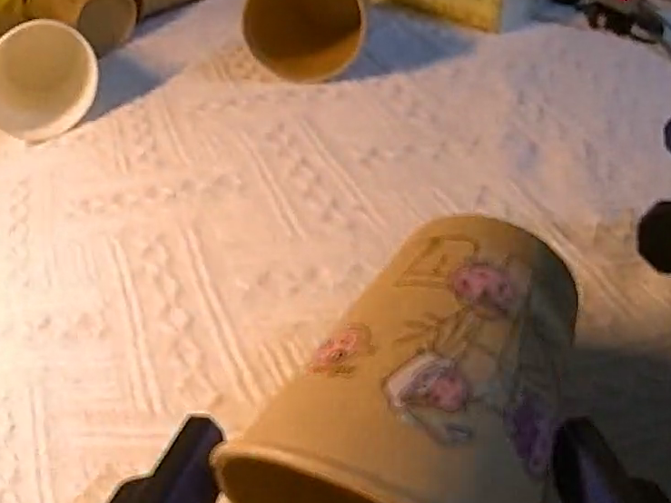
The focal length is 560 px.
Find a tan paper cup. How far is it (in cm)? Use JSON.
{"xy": [425, 409], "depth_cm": 9.0}
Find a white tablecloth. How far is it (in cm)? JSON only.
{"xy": [116, 290], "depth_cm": 19.8}
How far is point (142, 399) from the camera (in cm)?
16.6
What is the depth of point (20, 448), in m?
0.149
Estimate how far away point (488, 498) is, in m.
0.083
